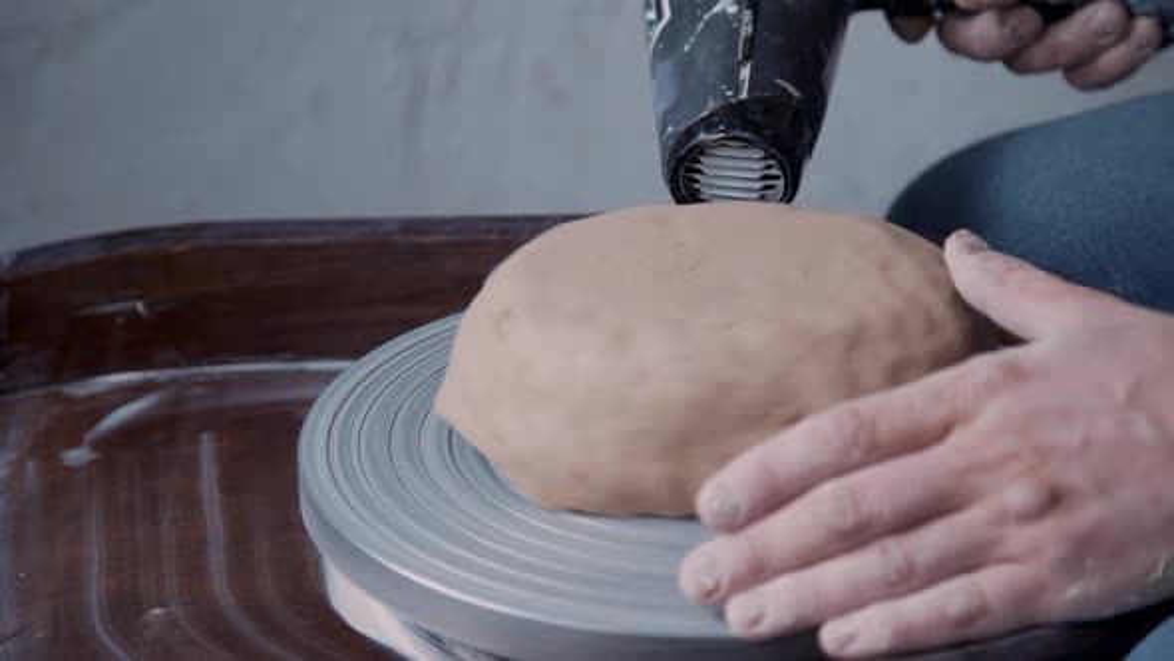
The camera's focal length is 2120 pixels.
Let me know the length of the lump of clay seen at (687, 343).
19 cm

